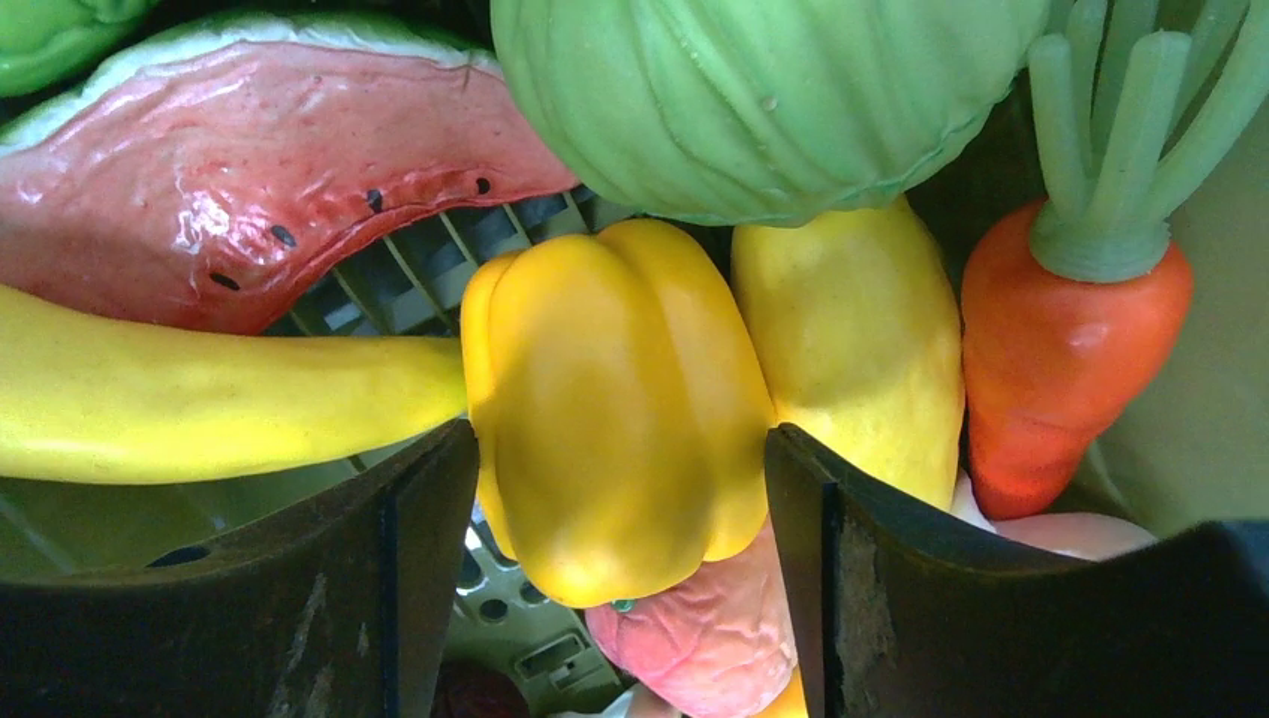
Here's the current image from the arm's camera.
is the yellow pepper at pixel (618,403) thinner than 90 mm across yes
